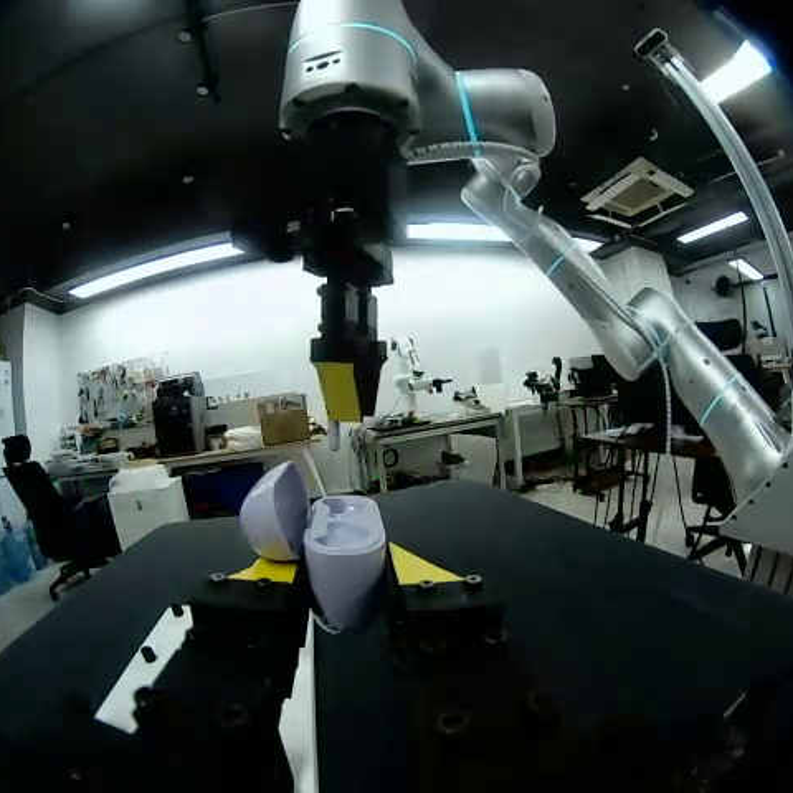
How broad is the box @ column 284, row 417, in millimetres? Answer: 347
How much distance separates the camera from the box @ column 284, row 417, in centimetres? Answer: 247.5
